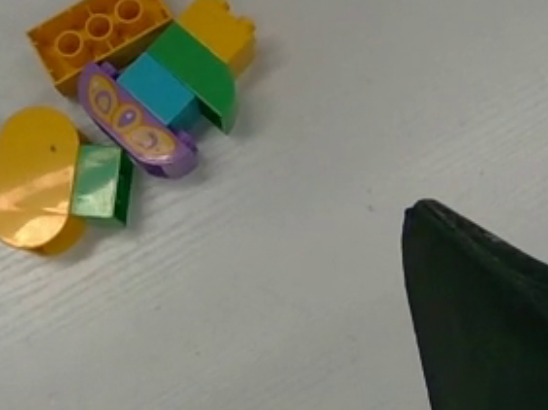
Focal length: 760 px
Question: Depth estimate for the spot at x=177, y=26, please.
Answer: 0.333 metres

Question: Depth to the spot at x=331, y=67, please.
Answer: 0.363 metres

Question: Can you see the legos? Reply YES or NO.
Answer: YES

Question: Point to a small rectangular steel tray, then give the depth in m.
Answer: There isn't a small rectangular steel tray in this view.

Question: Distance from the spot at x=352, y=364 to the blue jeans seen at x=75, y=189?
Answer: I can't see the blue jeans here.

